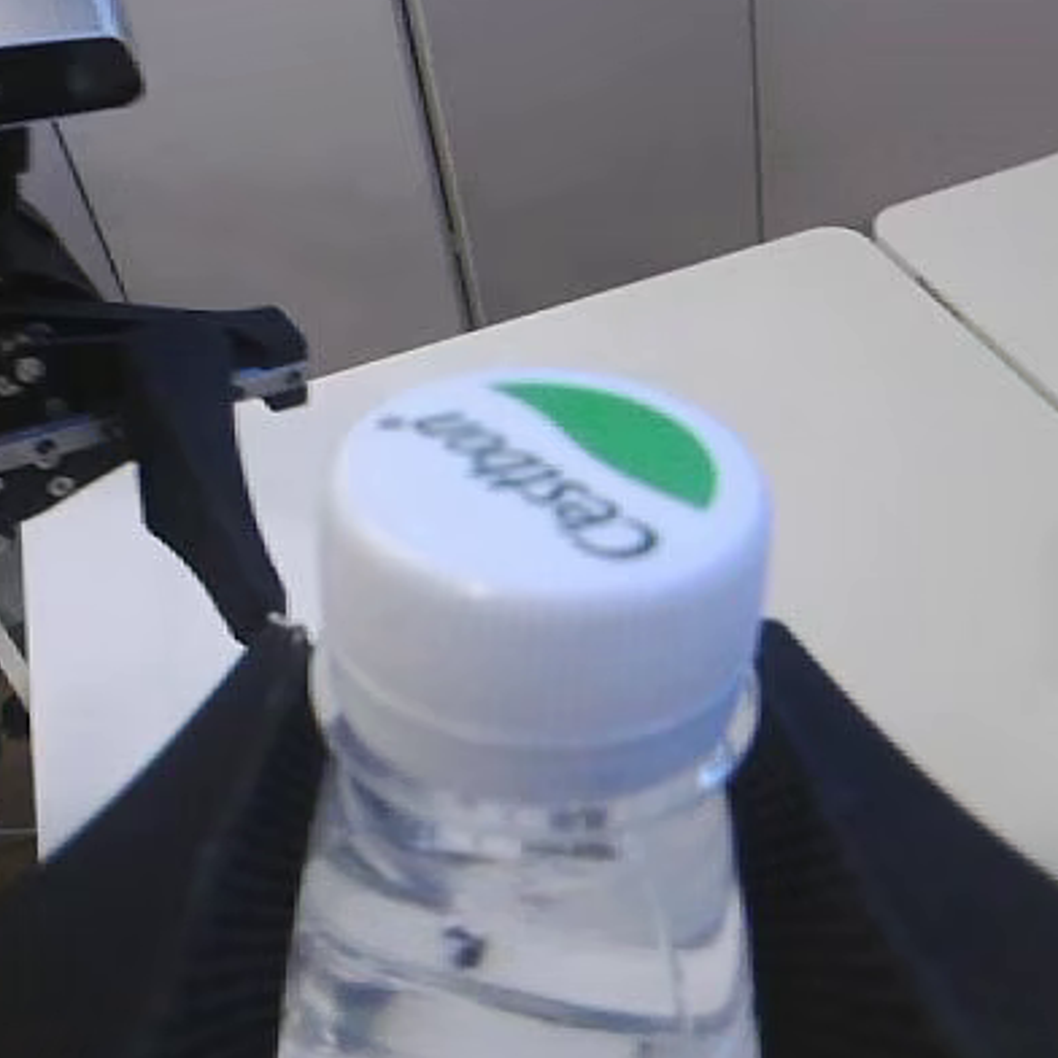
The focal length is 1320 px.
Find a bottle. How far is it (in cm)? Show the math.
Location: (481, 816)
Edge pixels: (318, 722), (752, 731)
Size in pixels = sqrt((752 - 318)^2 + (731 - 722)^2) = 434 px
Physical size ≈ 3.3 cm
Distance = focal length * physical size / size in pixels = 1320 * 3.3 / 434 = 10.0 cm
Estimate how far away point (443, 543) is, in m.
0.089
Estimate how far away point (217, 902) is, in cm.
7.7
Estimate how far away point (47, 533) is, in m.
0.856
